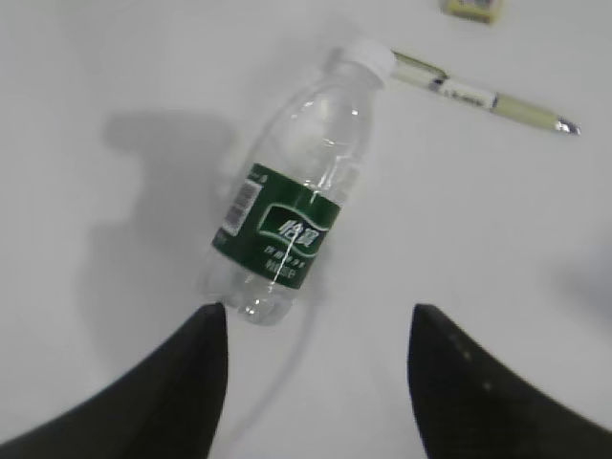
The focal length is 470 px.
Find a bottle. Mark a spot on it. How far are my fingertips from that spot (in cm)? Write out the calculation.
Where the fingertips would meet: pixel (317, 350), depth ≈ 12.0 cm
Bottle: pixel (309, 152), depth ≈ 30.9 cm
Forward = object depth − fingertip depth = 30.9 − 12.0 = 18.9 cm
Right of the fingertips ≈ -0.1 cm
Down from the fingertips ≈ -7.5 cm
Distance = √(forward² + right² + down²) = √(18.9² + (-0.1)² + (-7.5)²) = 20.3 cm
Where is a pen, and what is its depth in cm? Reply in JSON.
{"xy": [413, 71], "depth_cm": 30.4}
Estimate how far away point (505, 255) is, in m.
0.291
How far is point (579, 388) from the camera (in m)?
0.279
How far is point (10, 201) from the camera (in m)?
0.337
